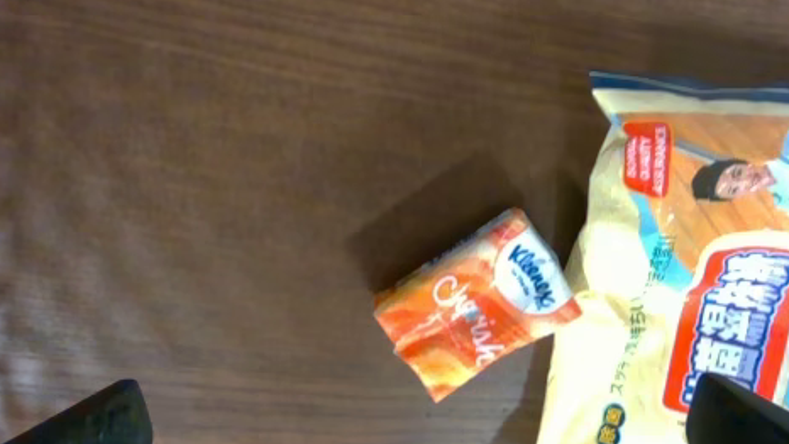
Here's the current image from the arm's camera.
Does reaching the packet at (483, 302) mean moving the hand left or right? Reply in plain English.
Right, that's it.
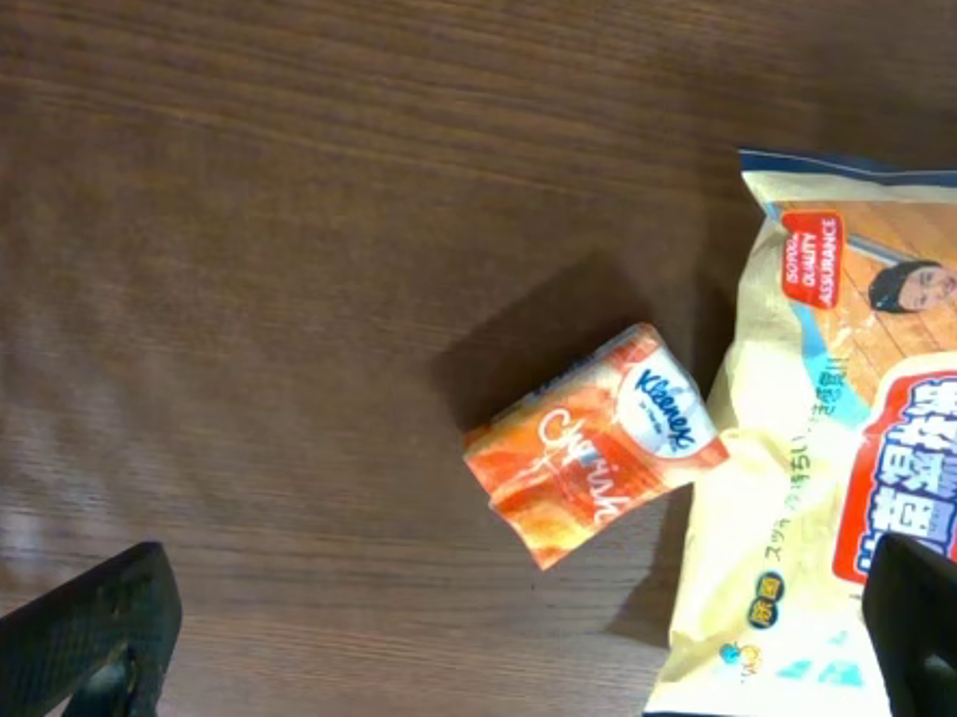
Does reaching the packet at (897, 396) mean moving the hand left or right? Reply in plain English.
Right, that's it.
